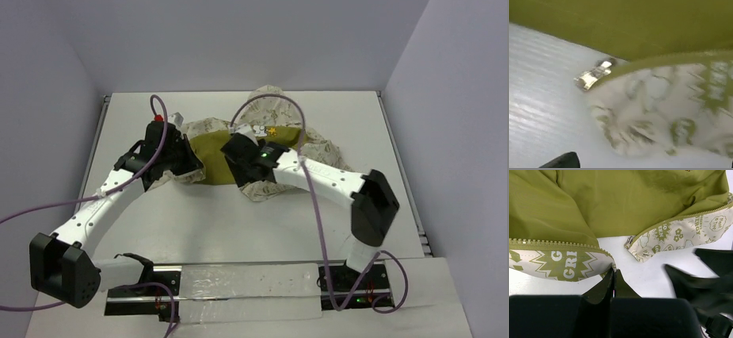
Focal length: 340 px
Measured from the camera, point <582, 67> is 0.268 meters away.
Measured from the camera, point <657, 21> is 0.259 meters away.
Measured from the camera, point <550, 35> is 0.265 meters away.
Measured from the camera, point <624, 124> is 0.273 meters away.
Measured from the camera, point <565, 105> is 0.272 meters away.
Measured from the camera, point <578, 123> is 0.274 meters away.
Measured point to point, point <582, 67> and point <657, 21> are 0.068 meters apart.
